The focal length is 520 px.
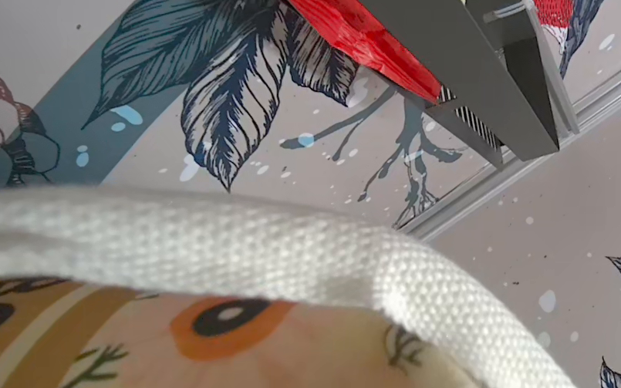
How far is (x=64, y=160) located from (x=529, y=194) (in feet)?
2.264

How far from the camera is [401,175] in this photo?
802mm

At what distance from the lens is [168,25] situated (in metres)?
0.428

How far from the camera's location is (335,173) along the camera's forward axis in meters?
0.714

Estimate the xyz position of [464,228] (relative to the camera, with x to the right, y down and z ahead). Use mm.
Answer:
(291, 61, 938)

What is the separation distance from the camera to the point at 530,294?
0.843 meters

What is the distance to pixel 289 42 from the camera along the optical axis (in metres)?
0.488

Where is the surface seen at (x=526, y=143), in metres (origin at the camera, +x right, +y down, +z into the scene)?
(0.183, -0.041, 0.412)

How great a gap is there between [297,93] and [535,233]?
20.83 inches

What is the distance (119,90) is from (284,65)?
0.134 metres

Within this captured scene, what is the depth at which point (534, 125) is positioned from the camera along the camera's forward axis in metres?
0.376

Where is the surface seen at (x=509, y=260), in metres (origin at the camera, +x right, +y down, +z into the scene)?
(0.356, 0.111, 0.874)

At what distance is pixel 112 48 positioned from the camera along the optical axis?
0.428m

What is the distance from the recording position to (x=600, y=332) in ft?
2.497

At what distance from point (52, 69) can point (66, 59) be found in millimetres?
12

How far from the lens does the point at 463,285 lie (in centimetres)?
9.8

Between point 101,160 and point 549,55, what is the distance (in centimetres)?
48.8
